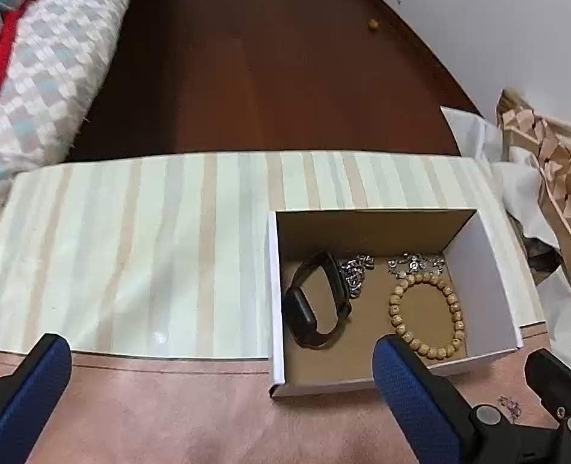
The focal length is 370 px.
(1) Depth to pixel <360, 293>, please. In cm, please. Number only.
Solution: 31.0
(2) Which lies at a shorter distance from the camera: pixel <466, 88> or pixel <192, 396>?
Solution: pixel <192, 396>
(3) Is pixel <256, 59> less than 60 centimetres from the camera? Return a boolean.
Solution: false
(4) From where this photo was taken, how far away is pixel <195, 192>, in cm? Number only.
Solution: 34.7
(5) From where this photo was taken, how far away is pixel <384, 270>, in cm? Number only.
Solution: 32.4
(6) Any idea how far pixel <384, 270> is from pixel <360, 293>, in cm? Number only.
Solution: 3.4
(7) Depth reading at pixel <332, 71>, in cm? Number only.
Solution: 125.5
